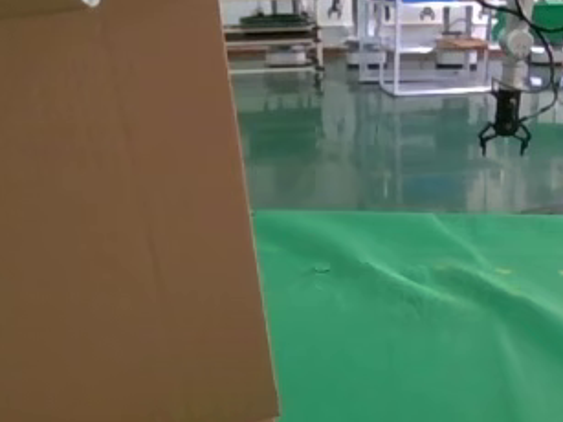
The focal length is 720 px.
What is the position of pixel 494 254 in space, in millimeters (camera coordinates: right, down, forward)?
(205, 41, 674)

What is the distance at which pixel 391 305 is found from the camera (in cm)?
59.5

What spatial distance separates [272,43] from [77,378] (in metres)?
4.94

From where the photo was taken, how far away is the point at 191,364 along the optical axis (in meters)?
0.35

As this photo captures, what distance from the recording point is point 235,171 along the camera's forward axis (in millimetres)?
319

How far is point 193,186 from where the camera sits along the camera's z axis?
1.049ft

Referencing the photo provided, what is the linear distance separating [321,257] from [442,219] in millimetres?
156

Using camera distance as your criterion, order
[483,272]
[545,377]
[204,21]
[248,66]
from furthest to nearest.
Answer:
[248,66] → [483,272] → [545,377] → [204,21]

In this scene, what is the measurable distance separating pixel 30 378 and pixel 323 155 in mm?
3082

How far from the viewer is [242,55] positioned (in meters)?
5.42

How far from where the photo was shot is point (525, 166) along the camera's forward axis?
3.10m

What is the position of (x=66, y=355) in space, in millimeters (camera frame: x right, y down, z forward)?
(-97, 66, 338)

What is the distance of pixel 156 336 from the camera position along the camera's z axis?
0.34 meters

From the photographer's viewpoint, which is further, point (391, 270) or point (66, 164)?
point (391, 270)

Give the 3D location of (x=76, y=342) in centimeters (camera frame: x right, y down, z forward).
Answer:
(-9.2, 6.0, 33.7)

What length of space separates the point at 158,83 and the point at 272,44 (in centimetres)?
494.7

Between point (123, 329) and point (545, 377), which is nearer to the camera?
point (123, 329)

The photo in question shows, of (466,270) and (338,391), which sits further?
(466,270)

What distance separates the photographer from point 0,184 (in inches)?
12.15

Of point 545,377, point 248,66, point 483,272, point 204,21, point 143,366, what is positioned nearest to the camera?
point 204,21

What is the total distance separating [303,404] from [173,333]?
0.519ft

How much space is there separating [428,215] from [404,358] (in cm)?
30.2

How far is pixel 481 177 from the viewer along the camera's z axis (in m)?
2.98
